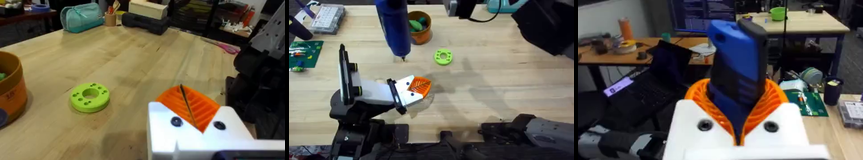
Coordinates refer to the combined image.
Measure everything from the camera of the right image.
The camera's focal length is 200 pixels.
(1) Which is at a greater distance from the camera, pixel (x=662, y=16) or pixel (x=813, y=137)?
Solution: pixel (x=662, y=16)
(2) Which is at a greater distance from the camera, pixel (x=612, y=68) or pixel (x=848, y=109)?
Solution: pixel (x=612, y=68)
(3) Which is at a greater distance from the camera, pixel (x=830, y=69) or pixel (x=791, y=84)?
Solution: pixel (x=830, y=69)
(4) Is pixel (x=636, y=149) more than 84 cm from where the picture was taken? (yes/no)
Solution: no
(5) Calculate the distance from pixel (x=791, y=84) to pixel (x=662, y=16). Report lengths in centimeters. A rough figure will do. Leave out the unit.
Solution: 232
